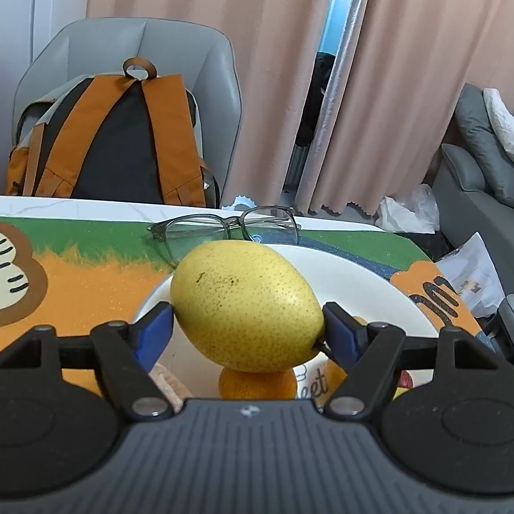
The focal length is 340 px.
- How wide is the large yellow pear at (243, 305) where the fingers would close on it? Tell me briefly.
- Best guess: 6.0 cm.
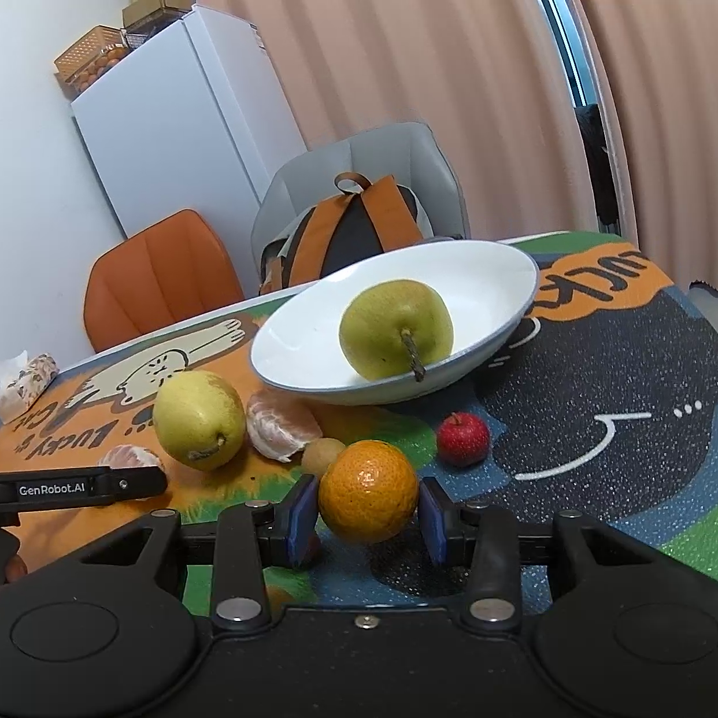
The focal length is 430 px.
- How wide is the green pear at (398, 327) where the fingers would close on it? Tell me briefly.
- Best guess: 5.9 cm.
